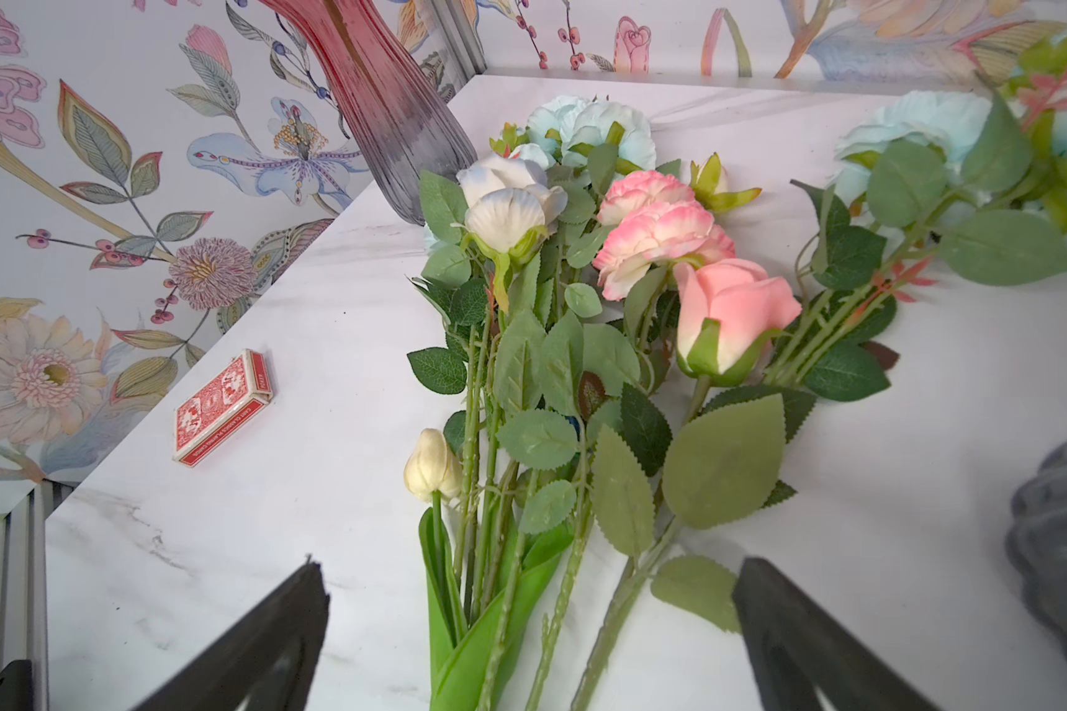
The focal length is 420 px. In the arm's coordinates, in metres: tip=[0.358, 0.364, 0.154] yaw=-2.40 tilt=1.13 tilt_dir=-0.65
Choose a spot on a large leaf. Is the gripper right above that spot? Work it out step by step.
Large leaf: at (726, 451)
Spot straight below the gripper: (632, 642)
Error right in the image: about 0.059 m
Error up in the image: about 0.068 m
Image right, in the arm's axes = (cos(yaw), sin(yaw)) = (cos(-2.40), sin(-2.40)) = (-0.737, -0.675)
Image up, in the arm's axes = (-sin(yaw), cos(yaw)) = (0.675, -0.737)
Move = error right * image right + error up * image up = 0.059 * (-0.737, -0.675) + 0.068 * (0.675, -0.737) = (0.002, -0.090) m
Target = tip + move = (0.358, 0.364) + (0.002, -0.090) = (0.360, 0.274) m
Distance to move = sqrt(0.002^2 + (-0.090)^2) = 0.090 m
Lined up (within 0.02 m)? 0.090 >= 0.02, so no
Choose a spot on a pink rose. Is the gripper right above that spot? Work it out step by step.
Pink rose: at (668, 231)
Spot straight below the gripper: (632, 642)
Error right in the image: about 0.056 m
Error up in the image: about 0.166 m
Image right, in the arm's axes = (cos(yaw), sin(yaw)) = (cos(-2.40), sin(-2.40)) = (-0.737, -0.675)
Image up, in the arm's axes = (-sin(yaw), cos(yaw)) = (0.675, -0.737)
Move = error right * image right + error up * image up = 0.056 * (-0.737, -0.675) + 0.166 * (0.675, -0.737) = (0.071, -0.160) m
Target = tip + move = (0.358, 0.364) + (0.071, -0.160) = (0.429, 0.204) m
Distance to move = sqrt(0.071^2 + (-0.160)^2) = 0.175 m
Lined up (within 0.02 m)? 0.175 >= 0.02, so no
